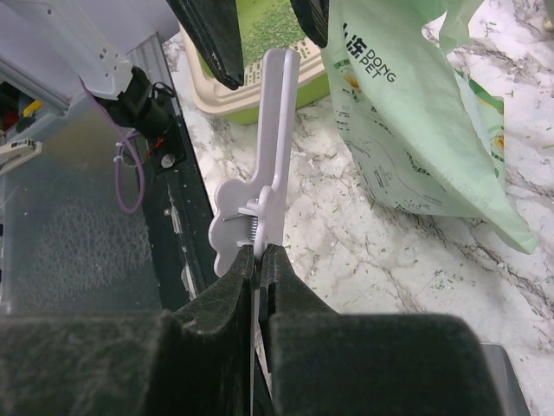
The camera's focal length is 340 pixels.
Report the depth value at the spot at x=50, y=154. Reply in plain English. It's roughly 31.7in from the lens.
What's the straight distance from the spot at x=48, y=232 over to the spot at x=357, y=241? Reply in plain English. My estimate is 25.0in.
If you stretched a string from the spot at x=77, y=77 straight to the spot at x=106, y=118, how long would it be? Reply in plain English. About 6.3in.
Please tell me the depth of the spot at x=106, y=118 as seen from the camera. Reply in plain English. The depth is 30.0in.
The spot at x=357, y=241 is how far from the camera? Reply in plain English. Maybe 17.5in.
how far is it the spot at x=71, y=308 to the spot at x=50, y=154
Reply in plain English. Close to 16.0in.
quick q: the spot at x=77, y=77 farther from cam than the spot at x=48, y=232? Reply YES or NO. YES
